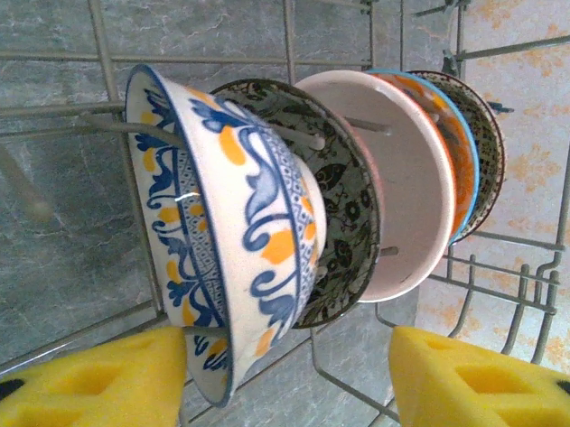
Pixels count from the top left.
**Which is farther away in this picture, the spot at pixel (139, 365) or the spot at pixel (359, 48)? Format: JSON**
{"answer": "spot at pixel (359, 48)"}

**Now determine: the spot at pixel (200, 35) or the spot at pixel (264, 71), which is farther from the camera? Format: JSON**
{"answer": "spot at pixel (264, 71)"}

**How far is the spot at pixel (448, 91) from where the picture was taken in mm? Format: JSON**
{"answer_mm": 190}

**Using depth, how far is the spot at pixel (296, 258) from the spot at pixel (139, 365) in mm? Format: JSON**
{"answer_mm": 48}

**Find the distance between the spot at pixel (98, 209) and the camera. Give it in mm. Format: JSON**
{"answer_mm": 186}

**Is the spot at pixel (296, 258) out past 50mm from the camera? Format: JSON**
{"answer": true}

**Checking: how far is the spot at pixel (264, 71) from the spot at pixel (98, 209) in mm? Format: JSON**
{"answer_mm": 143}

